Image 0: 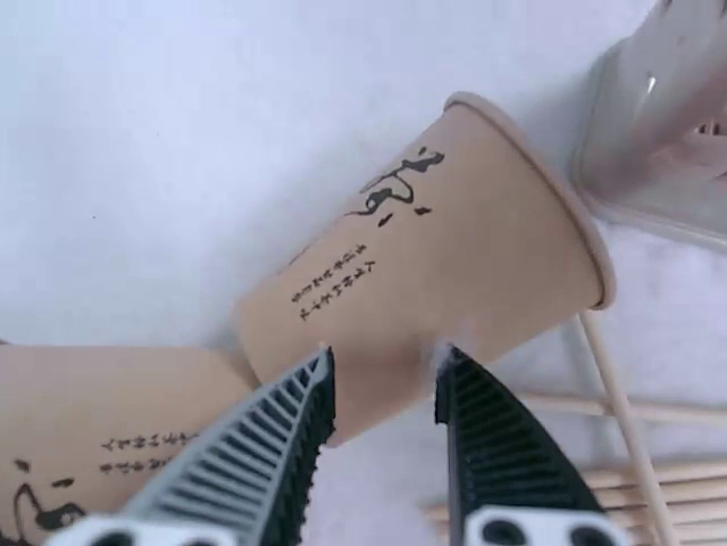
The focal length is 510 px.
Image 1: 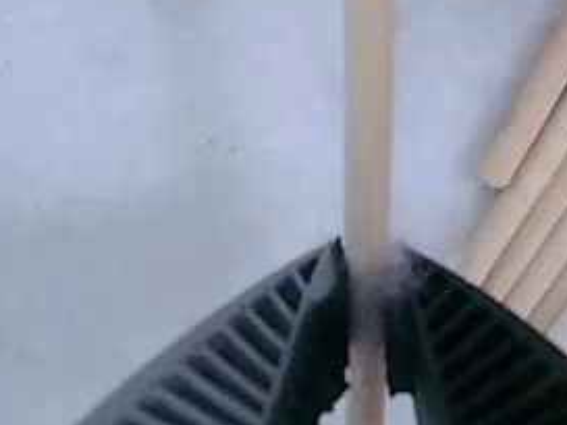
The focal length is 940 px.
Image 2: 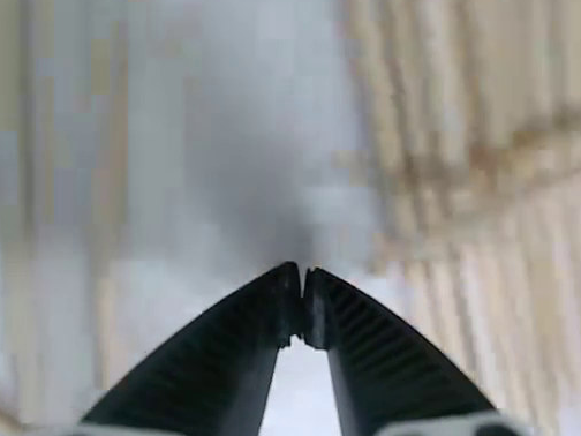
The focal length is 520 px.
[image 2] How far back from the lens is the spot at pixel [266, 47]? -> 11.6 centimetres
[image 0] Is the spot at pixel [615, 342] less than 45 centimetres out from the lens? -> Yep
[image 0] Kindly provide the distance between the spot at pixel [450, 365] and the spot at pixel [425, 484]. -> 7.8 centimetres
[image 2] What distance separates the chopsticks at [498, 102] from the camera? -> 11.9 centimetres
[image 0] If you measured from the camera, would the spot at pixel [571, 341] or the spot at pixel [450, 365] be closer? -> The spot at pixel [450, 365]
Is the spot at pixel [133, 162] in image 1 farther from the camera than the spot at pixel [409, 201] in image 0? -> Yep
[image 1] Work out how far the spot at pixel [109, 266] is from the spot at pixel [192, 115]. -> 3.4 centimetres
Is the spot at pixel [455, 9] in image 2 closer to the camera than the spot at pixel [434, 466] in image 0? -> Yep
